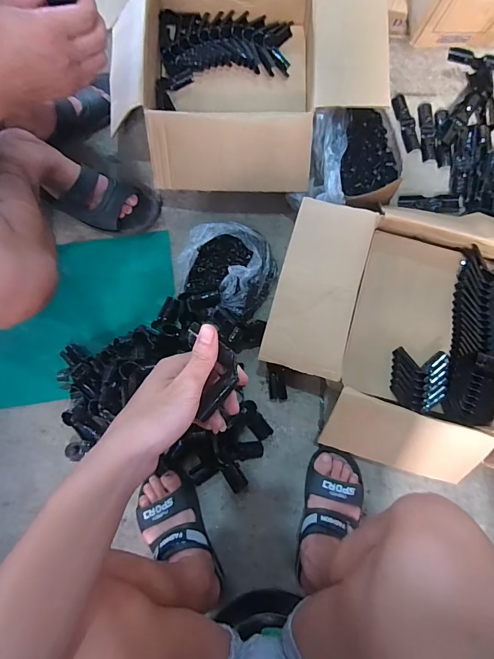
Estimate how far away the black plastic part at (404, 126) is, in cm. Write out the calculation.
Edge pixels: (397, 93), (414, 150)
Real span ≈ 13.0 cm
Span in the image = √((414 - 397)² + (150 - 93)²) = 59 px
Focal length ≈ 380 px
Distance = focal length × real span / span in the image = 380 × 13.0 / 59 = 83.7 cm
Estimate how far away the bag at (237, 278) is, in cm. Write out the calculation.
Edge pixels: (186, 244), (271, 288)
Real span ≈ 18.9 cm
Span in the image = √((271 - 186)² + (288 - 244)²) = 96 px
Distance = focal length × real span / span in the image = 380 × 18.9 / 96 = 74.8 cm
